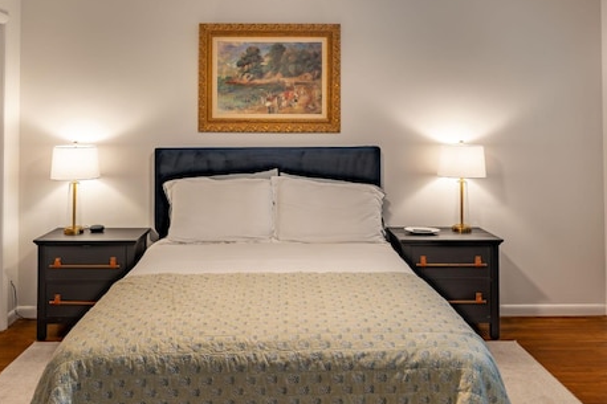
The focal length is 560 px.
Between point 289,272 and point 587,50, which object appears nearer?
point 289,272

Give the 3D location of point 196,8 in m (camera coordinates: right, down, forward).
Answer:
(-0.81, -1.47, 4.12)

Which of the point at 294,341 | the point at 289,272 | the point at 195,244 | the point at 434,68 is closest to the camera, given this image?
the point at 294,341

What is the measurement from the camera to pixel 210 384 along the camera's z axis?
77.2 inches

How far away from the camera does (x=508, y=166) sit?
14.3 feet

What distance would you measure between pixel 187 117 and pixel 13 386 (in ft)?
7.05

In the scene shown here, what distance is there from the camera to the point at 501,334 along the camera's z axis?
13.3 feet

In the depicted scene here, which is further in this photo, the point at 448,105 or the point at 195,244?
the point at 448,105

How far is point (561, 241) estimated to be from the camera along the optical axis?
4412mm

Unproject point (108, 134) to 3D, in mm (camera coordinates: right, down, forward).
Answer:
(-1493, -516, 4139)

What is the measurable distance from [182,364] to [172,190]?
2.07 metres

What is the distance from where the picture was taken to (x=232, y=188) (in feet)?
12.4

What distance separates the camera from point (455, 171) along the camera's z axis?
3.99 meters

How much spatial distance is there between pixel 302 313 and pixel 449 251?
187 centimetres

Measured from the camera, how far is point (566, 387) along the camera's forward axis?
10.5 ft

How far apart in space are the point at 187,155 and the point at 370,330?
2.42m

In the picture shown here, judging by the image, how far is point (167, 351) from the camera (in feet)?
6.48

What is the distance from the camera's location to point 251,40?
13.7 ft

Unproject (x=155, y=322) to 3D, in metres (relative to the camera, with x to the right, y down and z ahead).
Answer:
(-0.57, 0.47, 2.15)

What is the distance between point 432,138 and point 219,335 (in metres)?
2.78

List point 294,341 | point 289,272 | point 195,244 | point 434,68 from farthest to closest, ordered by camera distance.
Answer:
1. point 434,68
2. point 195,244
3. point 289,272
4. point 294,341

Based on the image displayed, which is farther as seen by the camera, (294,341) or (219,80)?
(219,80)

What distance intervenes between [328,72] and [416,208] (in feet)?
4.09
